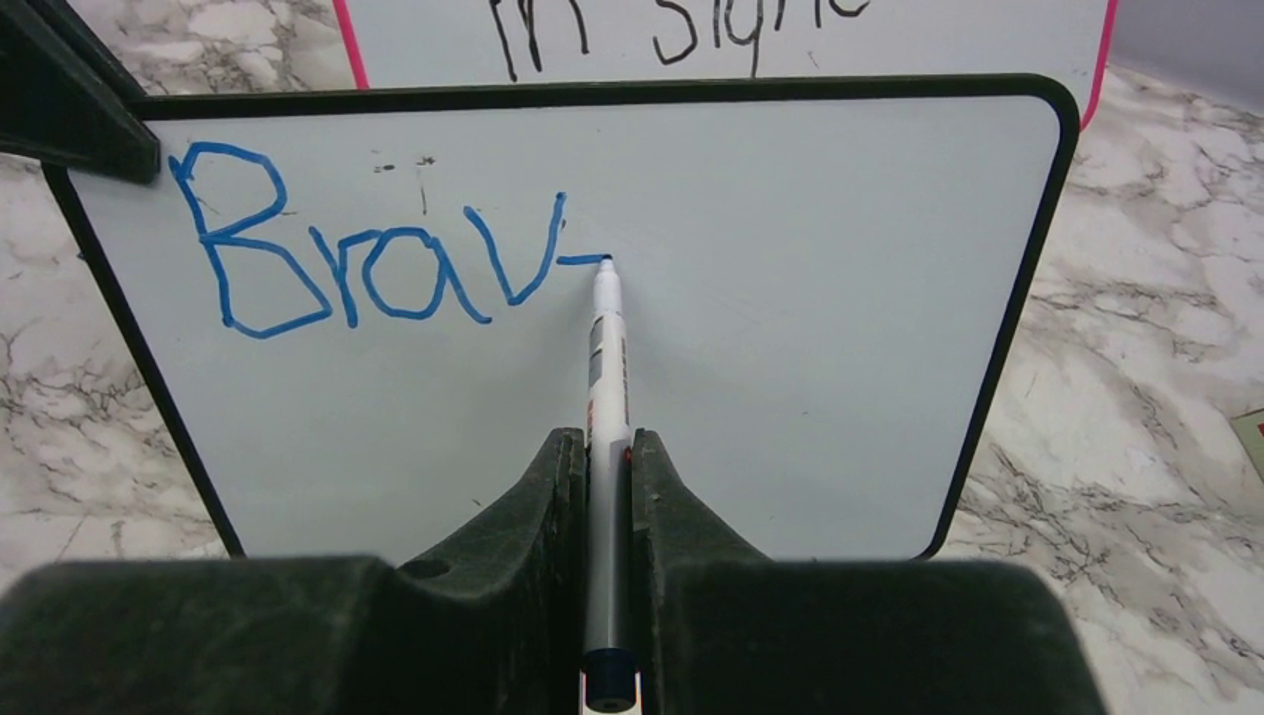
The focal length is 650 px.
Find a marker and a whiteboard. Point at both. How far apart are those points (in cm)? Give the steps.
Marker: at (607, 632), depth: about 9.7 cm
Whiteboard: at (819, 224), depth: about 19.7 cm
Gap in the image plane: about 10.2 cm
Depth gap = 19.7 - 9.7 = 10.0 cm
Distance = sqrt(gap in the image plane^2 + depth gap^2) = sqrt(10.2^2 + 10.0^2) = 14.3 cm
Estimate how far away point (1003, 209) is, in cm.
19.6
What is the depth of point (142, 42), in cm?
41.5
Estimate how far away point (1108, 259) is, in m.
0.41
